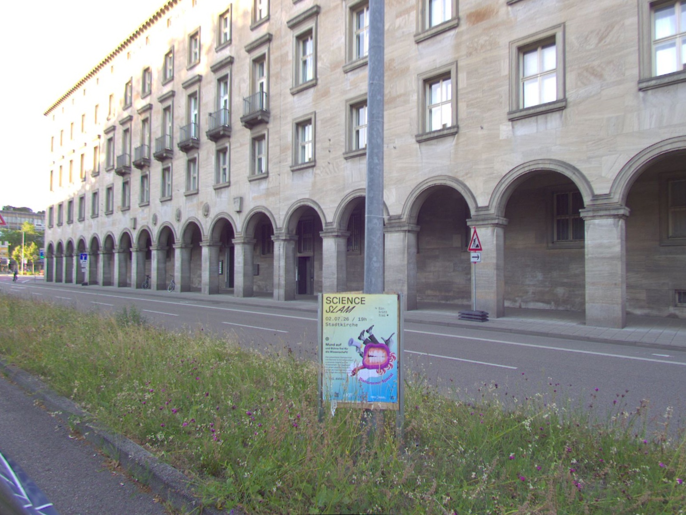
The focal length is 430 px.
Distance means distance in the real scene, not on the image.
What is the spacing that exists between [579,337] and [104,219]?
39.5 m

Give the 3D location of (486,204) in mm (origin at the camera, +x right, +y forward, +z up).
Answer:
(4919, 14577, 1747)

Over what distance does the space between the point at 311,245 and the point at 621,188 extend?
655 inches

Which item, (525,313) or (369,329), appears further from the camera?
(525,313)

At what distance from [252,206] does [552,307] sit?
51.4 ft

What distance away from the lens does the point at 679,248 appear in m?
13.7

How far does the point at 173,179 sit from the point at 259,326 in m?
21.3

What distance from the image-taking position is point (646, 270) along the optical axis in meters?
14.3

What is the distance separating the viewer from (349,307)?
62.0 feet

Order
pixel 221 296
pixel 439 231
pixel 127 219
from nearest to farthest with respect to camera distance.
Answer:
pixel 439 231 < pixel 221 296 < pixel 127 219

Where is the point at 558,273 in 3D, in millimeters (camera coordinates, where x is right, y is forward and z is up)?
(8200, 16169, -573)

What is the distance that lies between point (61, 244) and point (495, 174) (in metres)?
48.8

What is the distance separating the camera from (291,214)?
845 inches

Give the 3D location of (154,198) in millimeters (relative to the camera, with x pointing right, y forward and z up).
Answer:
(-13994, 31976, 4252)

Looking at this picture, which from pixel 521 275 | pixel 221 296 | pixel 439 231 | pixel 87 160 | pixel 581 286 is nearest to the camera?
pixel 581 286

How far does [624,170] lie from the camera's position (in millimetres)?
11861

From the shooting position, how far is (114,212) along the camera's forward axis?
37217mm

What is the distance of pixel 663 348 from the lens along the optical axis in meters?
9.74

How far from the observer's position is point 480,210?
14.6 m

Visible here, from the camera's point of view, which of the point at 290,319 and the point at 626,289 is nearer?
the point at 626,289

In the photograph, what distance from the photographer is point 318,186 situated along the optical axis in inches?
795

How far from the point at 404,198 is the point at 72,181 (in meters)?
43.6

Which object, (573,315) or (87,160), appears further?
(87,160)
